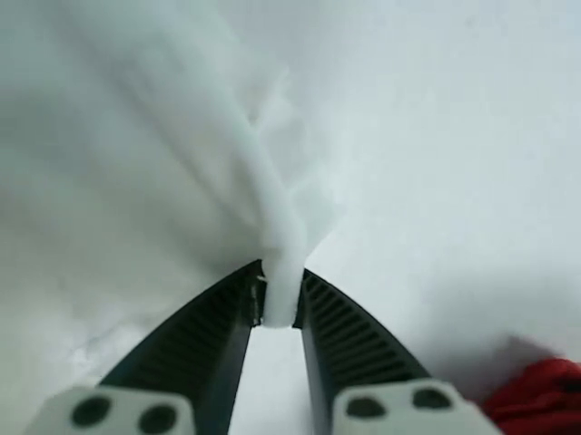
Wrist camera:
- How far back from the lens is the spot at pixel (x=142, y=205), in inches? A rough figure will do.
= 6
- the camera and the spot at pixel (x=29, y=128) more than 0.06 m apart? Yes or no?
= Yes
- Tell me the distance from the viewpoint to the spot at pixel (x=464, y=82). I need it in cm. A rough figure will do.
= 16
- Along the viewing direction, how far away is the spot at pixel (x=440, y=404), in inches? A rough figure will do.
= 3
